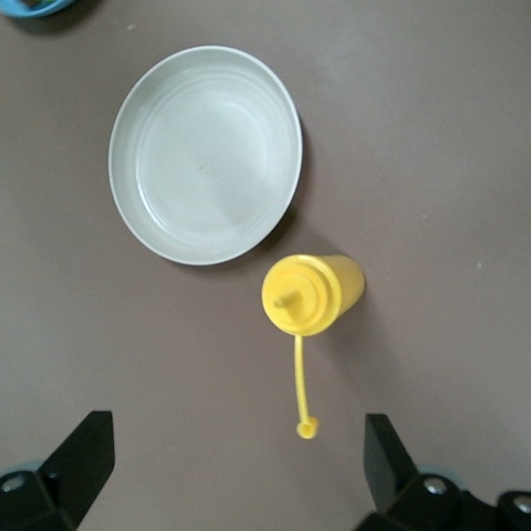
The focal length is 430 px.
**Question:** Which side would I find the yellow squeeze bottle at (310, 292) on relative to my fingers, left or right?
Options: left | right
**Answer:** right

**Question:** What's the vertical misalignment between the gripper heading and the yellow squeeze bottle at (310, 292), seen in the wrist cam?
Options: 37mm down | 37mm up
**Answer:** 37mm up

